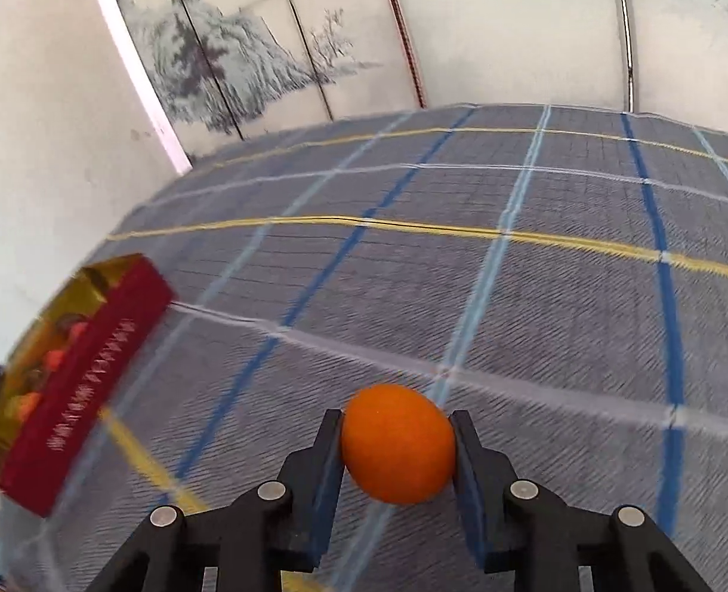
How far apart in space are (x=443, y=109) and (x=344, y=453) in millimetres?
506

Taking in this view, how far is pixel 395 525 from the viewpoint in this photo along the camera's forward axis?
11.4 cm

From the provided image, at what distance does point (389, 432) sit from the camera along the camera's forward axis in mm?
94

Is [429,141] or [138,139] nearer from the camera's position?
[429,141]

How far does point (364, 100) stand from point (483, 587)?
1.114 meters

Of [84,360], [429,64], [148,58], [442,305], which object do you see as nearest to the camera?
[442,305]

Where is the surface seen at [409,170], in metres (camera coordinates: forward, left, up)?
(0.331, -0.041, 0.119)

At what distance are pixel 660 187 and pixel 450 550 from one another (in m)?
0.291

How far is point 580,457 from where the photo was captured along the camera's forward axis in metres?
0.108

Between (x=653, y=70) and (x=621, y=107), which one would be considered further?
(x=621, y=107)

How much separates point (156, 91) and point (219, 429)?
194.6 centimetres

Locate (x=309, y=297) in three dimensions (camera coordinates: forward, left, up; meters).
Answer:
(0.229, 0.034, -0.001)

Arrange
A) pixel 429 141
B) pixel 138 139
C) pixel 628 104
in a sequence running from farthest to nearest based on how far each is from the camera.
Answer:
1. pixel 138 139
2. pixel 628 104
3. pixel 429 141

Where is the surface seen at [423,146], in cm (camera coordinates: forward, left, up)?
(37.3, -6.2, 16.3)

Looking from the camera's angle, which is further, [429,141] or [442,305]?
[429,141]

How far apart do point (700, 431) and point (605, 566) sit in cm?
9.5

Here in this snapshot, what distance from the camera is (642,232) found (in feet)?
0.597

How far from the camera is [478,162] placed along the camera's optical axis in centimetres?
30.8

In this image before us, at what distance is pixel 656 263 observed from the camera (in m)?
0.161

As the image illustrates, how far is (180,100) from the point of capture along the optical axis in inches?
55.47

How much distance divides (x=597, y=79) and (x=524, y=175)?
56.1cm

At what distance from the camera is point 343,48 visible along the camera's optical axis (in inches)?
34.95

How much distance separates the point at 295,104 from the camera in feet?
3.937
